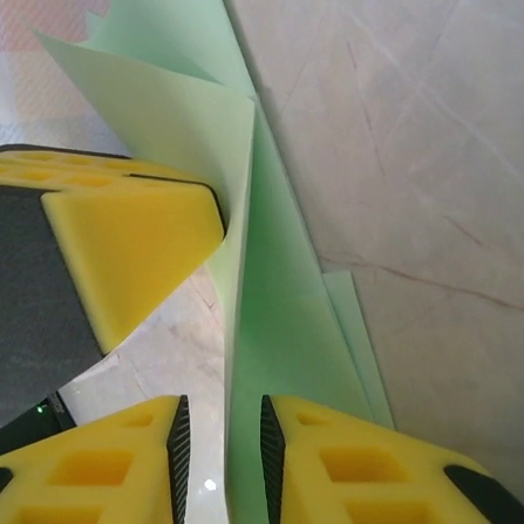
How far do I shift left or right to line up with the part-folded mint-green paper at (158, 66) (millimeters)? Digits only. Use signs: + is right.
-17
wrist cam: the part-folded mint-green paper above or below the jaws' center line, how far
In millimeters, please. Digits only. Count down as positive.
-61
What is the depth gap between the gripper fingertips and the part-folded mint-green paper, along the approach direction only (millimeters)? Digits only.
63
